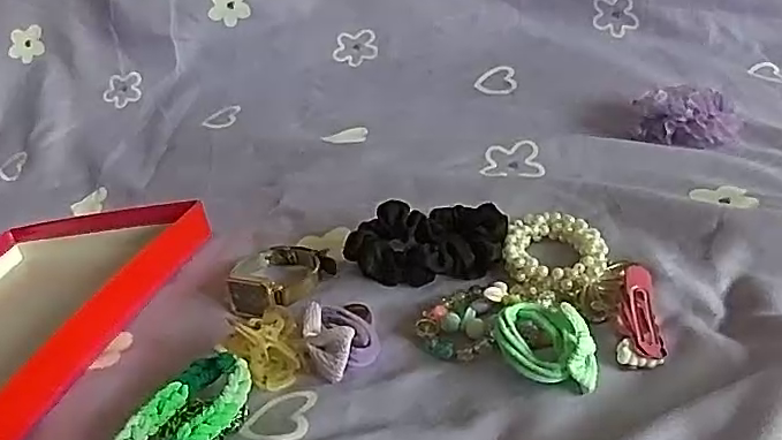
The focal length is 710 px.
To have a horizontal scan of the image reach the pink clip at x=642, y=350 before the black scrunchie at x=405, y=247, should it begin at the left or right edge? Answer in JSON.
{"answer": "right"}
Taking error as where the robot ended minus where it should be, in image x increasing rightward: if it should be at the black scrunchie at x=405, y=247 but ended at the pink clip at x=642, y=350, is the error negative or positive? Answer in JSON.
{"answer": "positive"}
